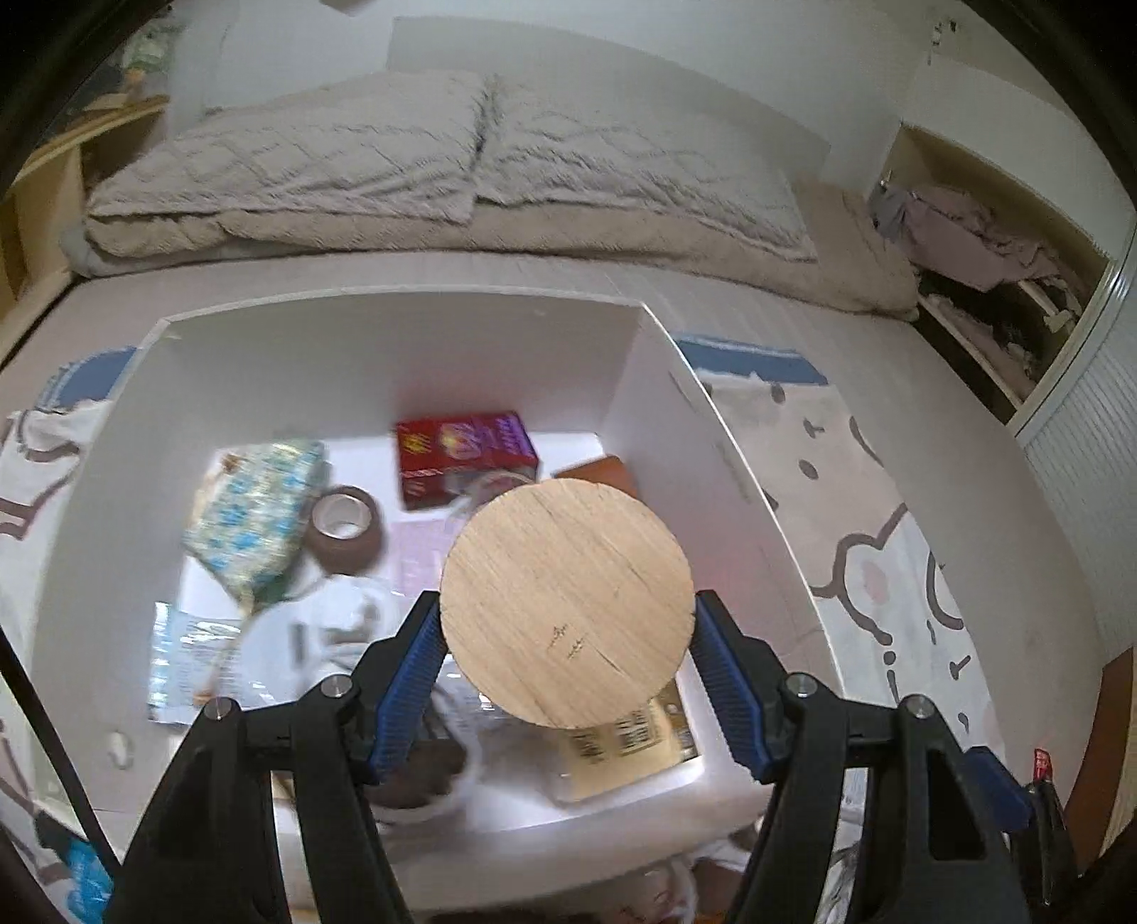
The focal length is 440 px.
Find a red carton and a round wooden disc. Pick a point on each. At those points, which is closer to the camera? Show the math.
Red carton: pixel (465, 455), depth ≈ 25.8 cm
Round wooden disc: pixel (566, 604), depth ≈ 10.3 cm
Compare the depths: 10.3 < 25.8
Closer: round wooden disc
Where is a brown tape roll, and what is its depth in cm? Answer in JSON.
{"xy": [346, 529], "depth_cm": 21.2}
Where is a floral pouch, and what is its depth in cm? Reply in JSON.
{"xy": [252, 512], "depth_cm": 21.2}
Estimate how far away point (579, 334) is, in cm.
25.6
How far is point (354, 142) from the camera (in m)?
0.430
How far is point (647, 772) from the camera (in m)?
0.167
